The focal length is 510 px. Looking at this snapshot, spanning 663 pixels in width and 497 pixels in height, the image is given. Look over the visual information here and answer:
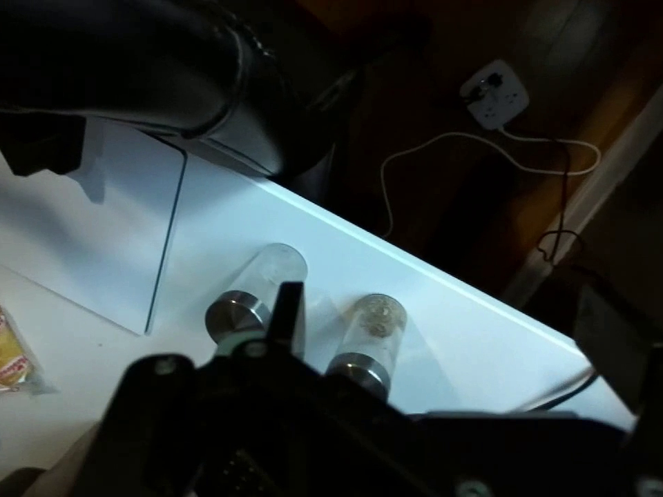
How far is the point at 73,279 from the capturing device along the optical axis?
19.02 inches

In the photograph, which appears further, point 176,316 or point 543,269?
point 543,269

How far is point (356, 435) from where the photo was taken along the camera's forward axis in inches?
3.26

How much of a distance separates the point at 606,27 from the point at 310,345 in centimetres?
82.3

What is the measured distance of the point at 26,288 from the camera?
0.510 metres

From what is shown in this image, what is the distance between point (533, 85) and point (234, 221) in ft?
2.552

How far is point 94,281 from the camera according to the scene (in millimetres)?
476

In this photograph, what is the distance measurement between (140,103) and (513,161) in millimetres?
953

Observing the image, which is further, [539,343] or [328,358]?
[328,358]

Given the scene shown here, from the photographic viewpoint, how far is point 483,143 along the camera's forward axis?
40.74 inches

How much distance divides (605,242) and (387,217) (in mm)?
471

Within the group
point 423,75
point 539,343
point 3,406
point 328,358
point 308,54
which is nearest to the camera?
point 539,343

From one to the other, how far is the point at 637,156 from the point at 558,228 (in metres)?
0.209

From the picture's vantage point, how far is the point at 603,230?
0.859 meters

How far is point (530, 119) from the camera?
0.990m

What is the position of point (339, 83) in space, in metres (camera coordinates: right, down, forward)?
(0.008, -0.160, 0.494)

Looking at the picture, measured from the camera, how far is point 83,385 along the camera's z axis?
0.562 metres

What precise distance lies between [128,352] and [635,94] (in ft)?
3.106

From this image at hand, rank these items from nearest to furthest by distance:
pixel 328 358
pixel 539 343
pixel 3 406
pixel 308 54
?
pixel 539 343
pixel 328 358
pixel 308 54
pixel 3 406

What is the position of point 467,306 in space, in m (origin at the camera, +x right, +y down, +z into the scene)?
(0.103, 0.044, 0.382)

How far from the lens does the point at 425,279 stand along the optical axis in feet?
1.253

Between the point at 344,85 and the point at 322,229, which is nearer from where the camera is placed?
the point at 322,229

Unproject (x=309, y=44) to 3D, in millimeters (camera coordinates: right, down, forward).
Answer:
(-22, -199, 496)
